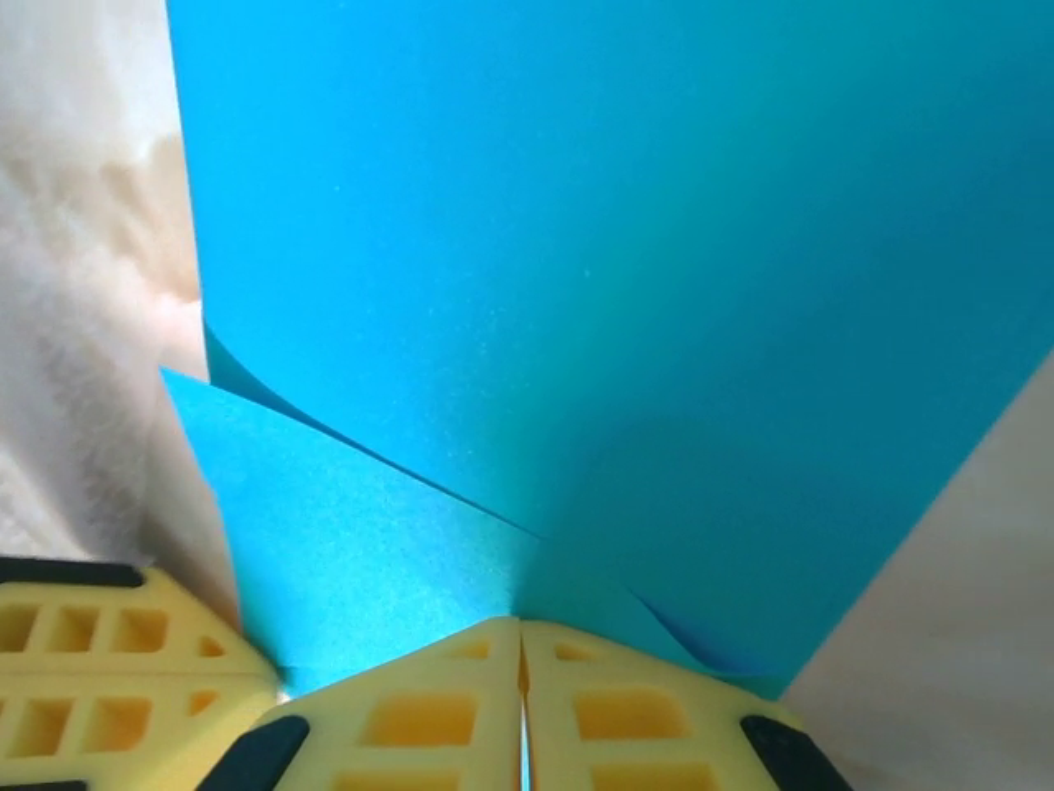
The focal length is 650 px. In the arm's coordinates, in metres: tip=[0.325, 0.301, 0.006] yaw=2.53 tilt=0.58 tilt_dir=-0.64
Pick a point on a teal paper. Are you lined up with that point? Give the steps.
Teal paper: pixel (679, 280)
Spot straight below the gripper: (532, 647)
Gap right in the picture ≈ 0.017 m
Gap up in the picture ≈ 0.057 m
Picture right, in the arm's axes = (cos(yaw), sin(yaw)) = (cos(2.53), sin(2.53)) = (-0.819, 0.574)
Picture up, in the arm's axes = (-sin(yaw), cos(yaw)) = (-0.574, -0.819)
Move = gap right × picture right + gap up × picture up = 0.017 × (-0.819, 0.574) + 0.057 × (-0.574, -0.819) = (-0.047, -0.037) m
Target = tip + move = (0.325, 0.301) + (-0.047, -0.037) = (0.278, 0.264) m
Length of the move = √((-0.047)² + (-0.037)²) = 0.060 m
Lined up (within 0.02 m)? 0.060 ≥ 0.02, so no
